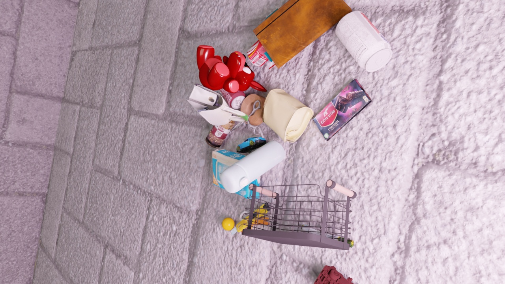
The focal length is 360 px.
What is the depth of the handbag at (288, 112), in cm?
98.7
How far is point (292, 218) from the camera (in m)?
0.79
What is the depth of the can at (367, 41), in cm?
84.0
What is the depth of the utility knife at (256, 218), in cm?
106.3
